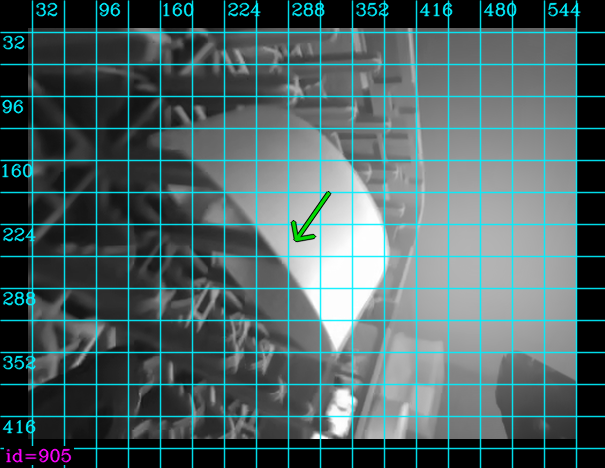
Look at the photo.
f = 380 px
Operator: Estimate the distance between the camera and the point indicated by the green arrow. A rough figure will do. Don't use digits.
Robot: thirteen centimetres
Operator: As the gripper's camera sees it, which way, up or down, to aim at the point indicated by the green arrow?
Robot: up
